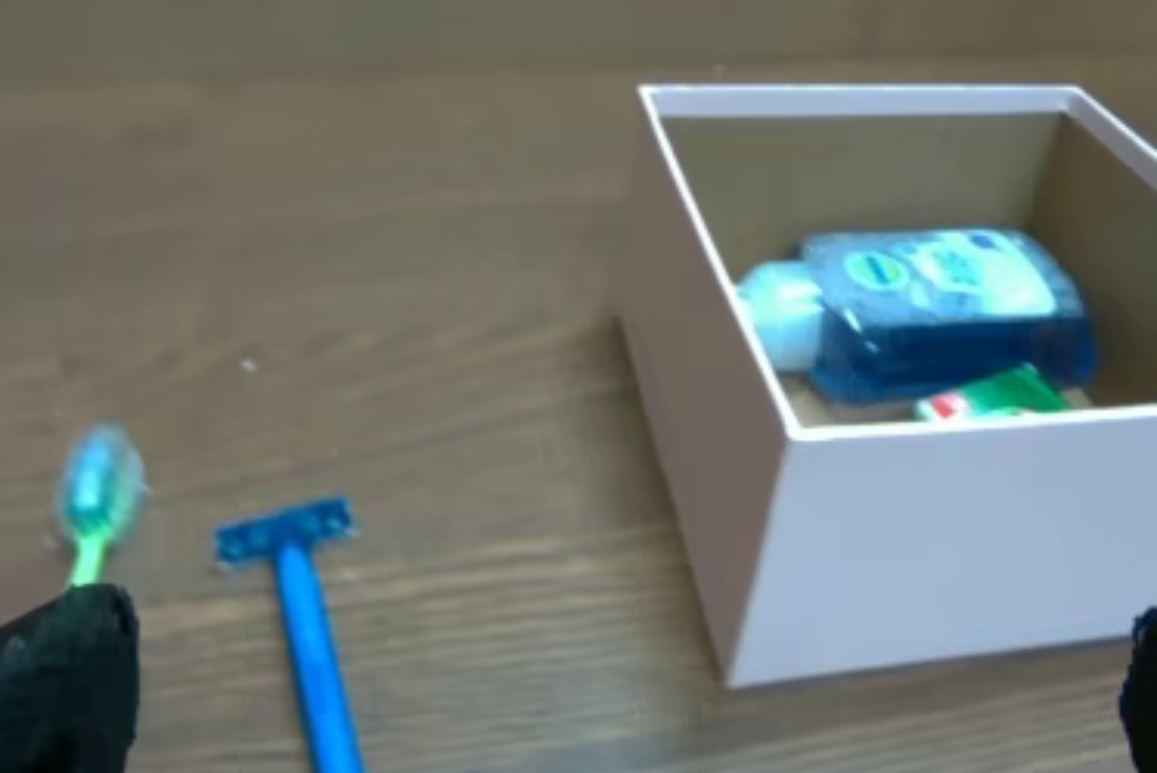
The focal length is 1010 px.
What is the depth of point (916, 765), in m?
0.275
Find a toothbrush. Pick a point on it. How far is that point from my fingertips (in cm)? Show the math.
Where the fingertips would meet: at (635, 641), depth ~ 9.5 cm
Toothbrush: at (100, 492), depth ~ 30.6 cm
Forward = object depth - fingertip depth = 30.6 - 9.5 = 21.1 cm
Right of the fingertips ~ -16.6 cm
Down from the fingertips ~ 3.0 cm
Total distance = sqrt(forward**2 + right**2 + down**2) = sqrt(21.1**2 + (-16.6)**2 + 3.0**2) = 27.0 cm
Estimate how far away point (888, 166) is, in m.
0.414
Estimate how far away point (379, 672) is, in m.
0.286
